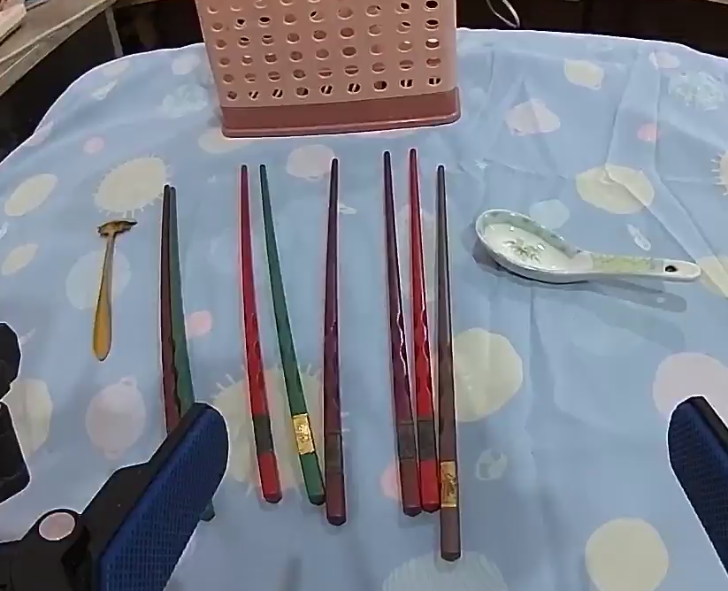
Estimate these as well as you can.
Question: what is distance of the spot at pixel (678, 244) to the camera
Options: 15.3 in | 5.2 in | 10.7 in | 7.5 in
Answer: 10.7 in

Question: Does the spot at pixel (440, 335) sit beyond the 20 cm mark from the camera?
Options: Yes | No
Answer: Yes

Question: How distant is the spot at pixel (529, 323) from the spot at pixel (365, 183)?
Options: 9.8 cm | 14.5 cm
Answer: 14.5 cm

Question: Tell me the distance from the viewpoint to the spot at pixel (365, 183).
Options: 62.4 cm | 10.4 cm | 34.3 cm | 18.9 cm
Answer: 34.3 cm

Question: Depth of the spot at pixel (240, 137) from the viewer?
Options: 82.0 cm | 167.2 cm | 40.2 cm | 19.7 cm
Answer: 40.2 cm

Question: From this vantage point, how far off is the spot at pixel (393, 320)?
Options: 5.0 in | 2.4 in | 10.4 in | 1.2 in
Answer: 10.4 in

